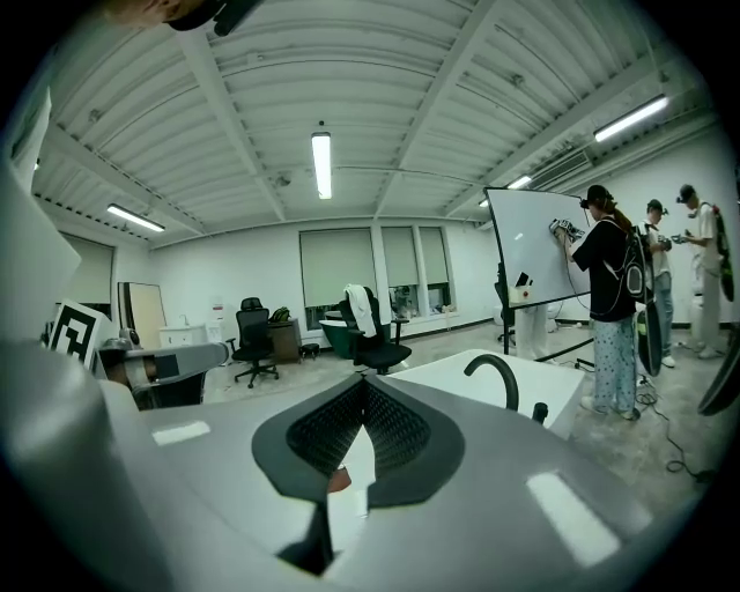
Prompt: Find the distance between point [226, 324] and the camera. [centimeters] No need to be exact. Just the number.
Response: 292

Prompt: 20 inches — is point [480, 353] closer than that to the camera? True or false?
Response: false

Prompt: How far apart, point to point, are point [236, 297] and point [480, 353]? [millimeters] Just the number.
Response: 3950

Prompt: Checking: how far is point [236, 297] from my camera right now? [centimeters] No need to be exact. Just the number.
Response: 302

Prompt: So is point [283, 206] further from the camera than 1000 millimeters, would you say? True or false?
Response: true

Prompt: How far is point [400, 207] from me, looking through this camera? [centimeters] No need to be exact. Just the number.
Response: 348

